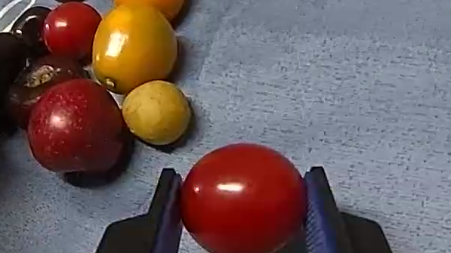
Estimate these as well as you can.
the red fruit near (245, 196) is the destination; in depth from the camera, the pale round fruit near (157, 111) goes closer
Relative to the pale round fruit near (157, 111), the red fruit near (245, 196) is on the right in the image.
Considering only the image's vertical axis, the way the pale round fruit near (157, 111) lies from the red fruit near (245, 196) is up.
